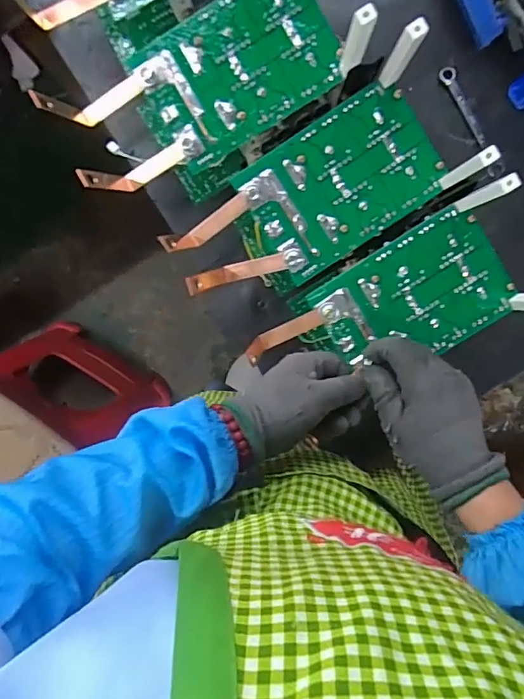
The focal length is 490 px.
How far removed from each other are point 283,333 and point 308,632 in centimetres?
29.2

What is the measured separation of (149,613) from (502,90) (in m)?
0.61

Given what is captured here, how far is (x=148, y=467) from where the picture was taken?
33.9cm

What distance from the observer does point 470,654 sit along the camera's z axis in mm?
192

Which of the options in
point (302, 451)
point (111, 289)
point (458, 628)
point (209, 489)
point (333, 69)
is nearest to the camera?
point (458, 628)

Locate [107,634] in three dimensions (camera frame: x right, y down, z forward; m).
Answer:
(-0.061, 0.112, 0.193)

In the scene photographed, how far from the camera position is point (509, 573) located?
33.4cm

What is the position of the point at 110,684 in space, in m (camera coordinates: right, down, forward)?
(-0.051, 0.113, 0.165)

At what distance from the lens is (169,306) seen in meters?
1.26

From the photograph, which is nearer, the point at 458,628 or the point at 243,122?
the point at 458,628

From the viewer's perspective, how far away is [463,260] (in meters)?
0.44

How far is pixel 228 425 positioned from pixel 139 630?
0.642 ft

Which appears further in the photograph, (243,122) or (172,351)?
(172,351)

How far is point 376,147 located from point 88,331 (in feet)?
3.31

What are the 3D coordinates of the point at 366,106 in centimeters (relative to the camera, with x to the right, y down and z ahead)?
(9.0, -21.0, 42.5)

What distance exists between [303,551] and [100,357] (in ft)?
3.39

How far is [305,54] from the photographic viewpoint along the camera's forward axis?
42.1 centimetres

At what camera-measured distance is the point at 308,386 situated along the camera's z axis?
405mm

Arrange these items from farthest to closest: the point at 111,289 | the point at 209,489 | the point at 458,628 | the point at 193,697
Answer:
the point at 111,289
the point at 209,489
the point at 458,628
the point at 193,697

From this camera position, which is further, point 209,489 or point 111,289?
point 111,289

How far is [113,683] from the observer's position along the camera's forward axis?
0.17 meters

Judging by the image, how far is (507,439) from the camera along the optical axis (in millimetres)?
1191

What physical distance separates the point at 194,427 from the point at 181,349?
0.99 metres
